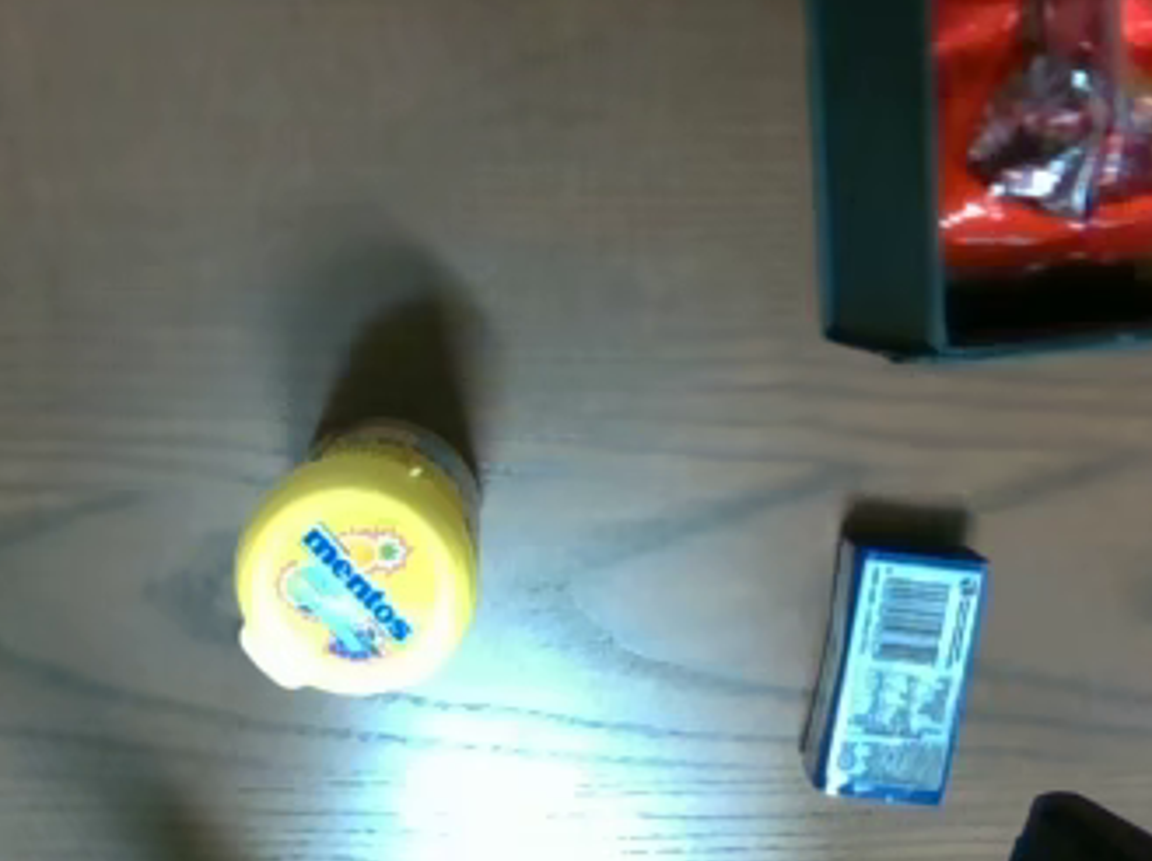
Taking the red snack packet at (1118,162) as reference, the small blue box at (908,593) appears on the left side in the photo.
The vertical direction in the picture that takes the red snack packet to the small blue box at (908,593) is down.
